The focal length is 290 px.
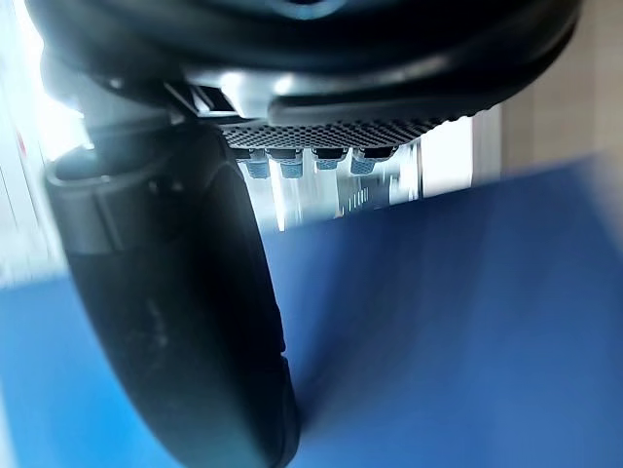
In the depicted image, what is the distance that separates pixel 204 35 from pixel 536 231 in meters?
0.157

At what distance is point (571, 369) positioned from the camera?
114 millimetres

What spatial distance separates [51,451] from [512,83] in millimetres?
207

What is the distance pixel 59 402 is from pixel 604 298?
0.794ft

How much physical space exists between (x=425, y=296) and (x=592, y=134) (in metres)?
0.543

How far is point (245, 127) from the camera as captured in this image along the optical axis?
65mm

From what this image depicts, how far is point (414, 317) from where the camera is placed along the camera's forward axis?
0.131 meters

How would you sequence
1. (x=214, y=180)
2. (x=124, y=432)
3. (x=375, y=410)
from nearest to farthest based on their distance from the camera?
(x=214, y=180)
(x=375, y=410)
(x=124, y=432)

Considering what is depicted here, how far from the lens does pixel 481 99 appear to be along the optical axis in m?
0.059

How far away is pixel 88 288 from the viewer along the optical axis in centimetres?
5.3

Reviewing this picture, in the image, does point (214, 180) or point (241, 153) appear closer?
point (214, 180)

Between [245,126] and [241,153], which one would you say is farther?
[241,153]

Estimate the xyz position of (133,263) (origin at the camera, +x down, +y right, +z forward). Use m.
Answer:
(0.005, -0.032, 0.052)

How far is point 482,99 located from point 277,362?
0.080m

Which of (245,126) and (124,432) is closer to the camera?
(245,126)

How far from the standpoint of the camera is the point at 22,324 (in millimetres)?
150

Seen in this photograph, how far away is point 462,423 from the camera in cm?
11.3

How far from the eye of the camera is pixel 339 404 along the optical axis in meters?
0.121

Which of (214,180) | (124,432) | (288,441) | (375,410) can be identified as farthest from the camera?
(124,432)

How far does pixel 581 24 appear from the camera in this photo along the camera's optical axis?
17.05 inches

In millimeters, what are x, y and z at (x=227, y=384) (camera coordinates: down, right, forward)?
(33, -20, 65)

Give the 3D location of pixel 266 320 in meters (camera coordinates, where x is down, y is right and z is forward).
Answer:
(0.023, -0.014, 0.079)

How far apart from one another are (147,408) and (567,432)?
140 mm
